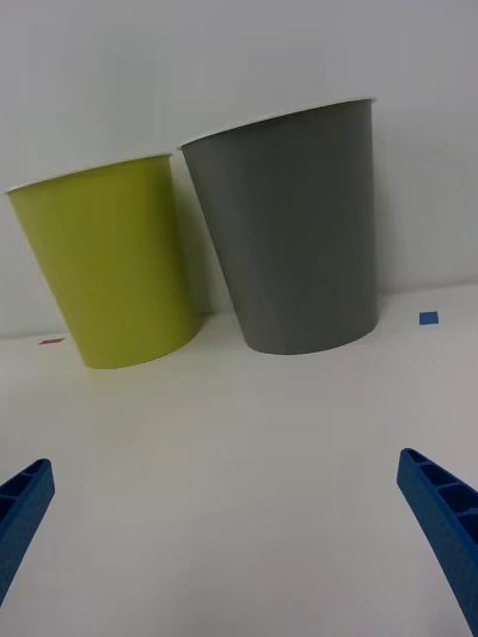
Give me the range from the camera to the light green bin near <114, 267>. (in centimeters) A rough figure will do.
53
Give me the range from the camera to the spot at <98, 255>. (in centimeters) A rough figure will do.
52
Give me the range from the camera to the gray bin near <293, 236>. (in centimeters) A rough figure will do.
44
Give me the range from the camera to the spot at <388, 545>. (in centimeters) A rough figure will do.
24
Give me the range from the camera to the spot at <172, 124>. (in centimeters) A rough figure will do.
61
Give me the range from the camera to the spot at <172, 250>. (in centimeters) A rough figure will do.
57
